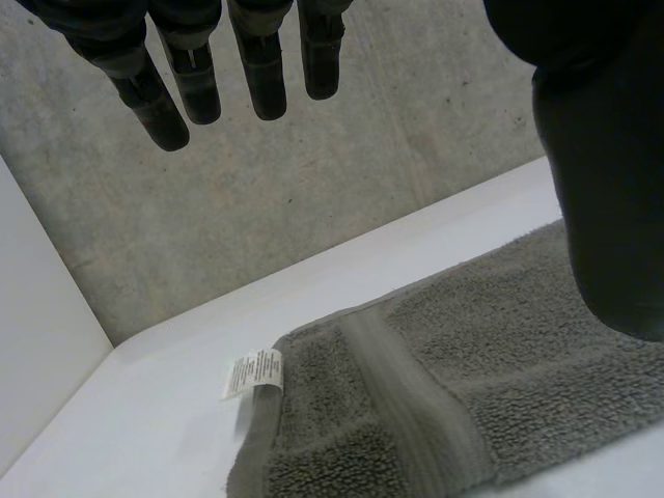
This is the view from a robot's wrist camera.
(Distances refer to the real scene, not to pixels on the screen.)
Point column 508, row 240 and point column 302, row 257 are 36 centimeters apart.
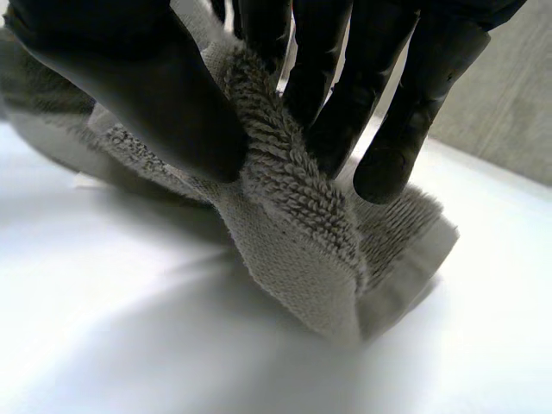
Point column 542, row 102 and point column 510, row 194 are 24 centimeters apart.
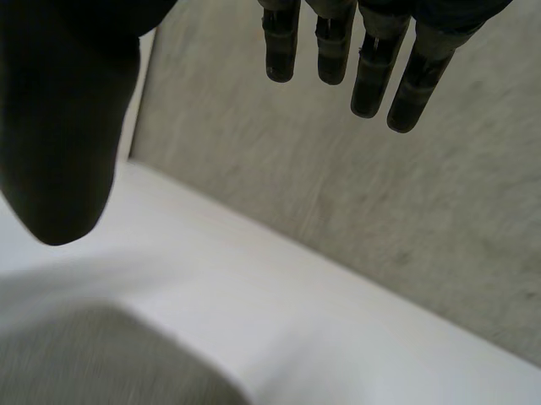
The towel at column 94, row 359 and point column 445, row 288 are 57 centimeters apart.
